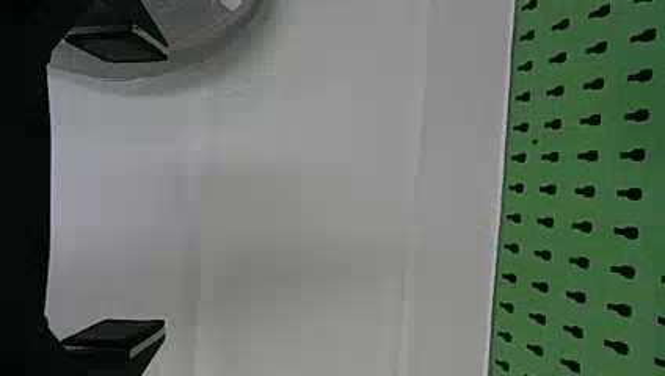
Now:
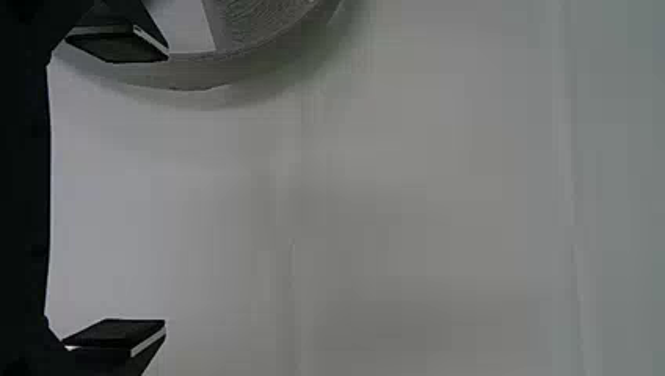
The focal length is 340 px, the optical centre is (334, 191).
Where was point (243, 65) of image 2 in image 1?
[165, 65]
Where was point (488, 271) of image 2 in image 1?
[348, 241]
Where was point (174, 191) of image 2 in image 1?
[89, 166]
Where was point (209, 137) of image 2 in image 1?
[125, 119]
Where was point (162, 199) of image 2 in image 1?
[77, 172]
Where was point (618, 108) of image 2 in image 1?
[455, 128]
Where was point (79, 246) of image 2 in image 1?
out of view
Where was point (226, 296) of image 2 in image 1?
[137, 257]
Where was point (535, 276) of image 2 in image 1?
[380, 245]
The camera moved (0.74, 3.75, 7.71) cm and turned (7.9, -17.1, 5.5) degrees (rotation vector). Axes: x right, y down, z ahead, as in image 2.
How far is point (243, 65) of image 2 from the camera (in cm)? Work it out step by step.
In image 1: (165, 65)
Lens distortion: small
Corrected for the turn = (165, 65) rotated by (-7.9, 17.1, -5.5) degrees = (274, 135)
Disparity in y = 135 - 65 = 70 px
Pixels from centre = 135 - 191 = -56 px
Depth = (focal length * move down - pixels from centre * move ahead) / disparity = (340 * 3.75 - (-56) * 7.71) / 70 = (1275 - (-431.76)) / 70 = 1706.76 / 70 = 24.4 cm
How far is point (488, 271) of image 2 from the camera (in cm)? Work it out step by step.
In image 1: (348, 241)
Lens distortion: small
Corrected for the turn = (348, 241) rotated by (-7.9, 17.1, -5.5) degrees = (464, 288)
Disparity in x = 464 - 488 = -24 px
Pixels from centre = 464 - 334 = 130 px
Depth = (focal length * move right - pixels from centre * move ahead) / disparity = (340 * 0.74 - 130 * 7.71) / (-24) = (251.6 - 1002.3) / (-24) = -750.7 / (-24) = 31.3 cm
